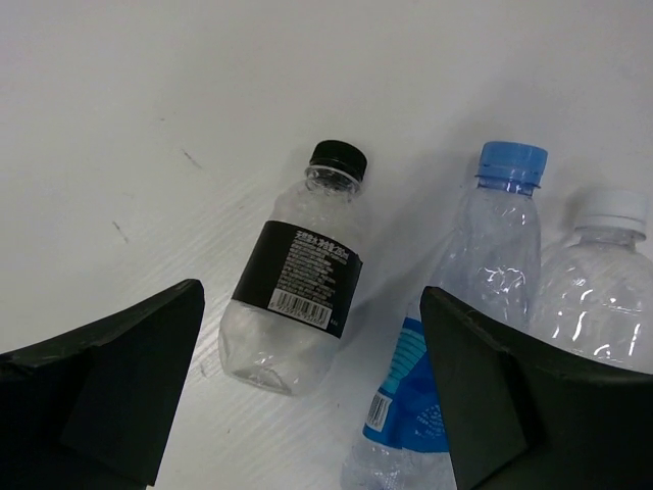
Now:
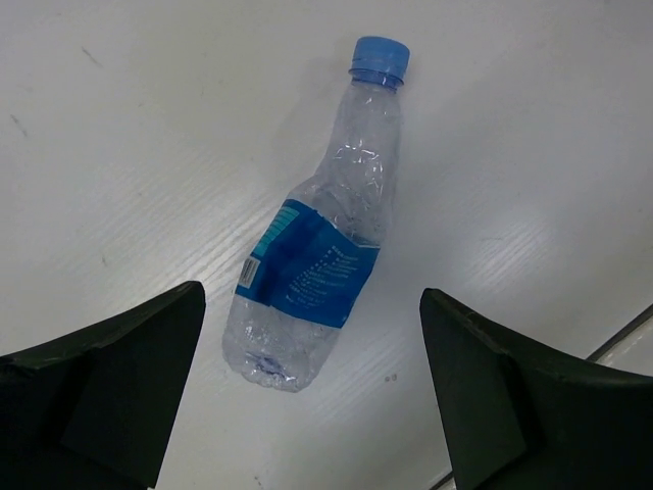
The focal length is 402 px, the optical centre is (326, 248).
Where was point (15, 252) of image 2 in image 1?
hidden
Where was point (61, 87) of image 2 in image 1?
[161, 193]
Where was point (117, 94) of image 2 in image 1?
[217, 198]
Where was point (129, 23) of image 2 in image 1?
[228, 126]
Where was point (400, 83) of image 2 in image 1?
[535, 188]
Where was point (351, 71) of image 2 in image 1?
[477, 177]
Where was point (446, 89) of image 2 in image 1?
[568, 179]
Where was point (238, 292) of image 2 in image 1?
[364, 434]
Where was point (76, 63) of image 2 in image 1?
[175, 169]
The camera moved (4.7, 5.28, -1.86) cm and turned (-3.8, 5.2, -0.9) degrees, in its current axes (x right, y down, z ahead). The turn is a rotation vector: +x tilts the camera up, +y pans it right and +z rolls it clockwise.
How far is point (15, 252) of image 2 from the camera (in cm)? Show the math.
Same point in image 1: hidden, so can't triangulate
Depth ≈ 26.3 cm
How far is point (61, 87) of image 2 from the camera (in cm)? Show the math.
Same point in image 1: (161, 193)
Lens distortion: small
Corrected for the turn = (161, 193) rotated by (3.8, -5.2, 0.9) degrees = (115, 159)
Disparity in y = 159 - 87 = 72 px
Pixels from centre = 159 - 248 = -89 px
Depth = (focal length × move down - pixels from centre × move ahead) / disparity = (402 × 5.28 - (-89) × (-1.86)) / 72 = (2122.56 - 165.54) / 72 = 1957.02 / 72 = 27.2 cm
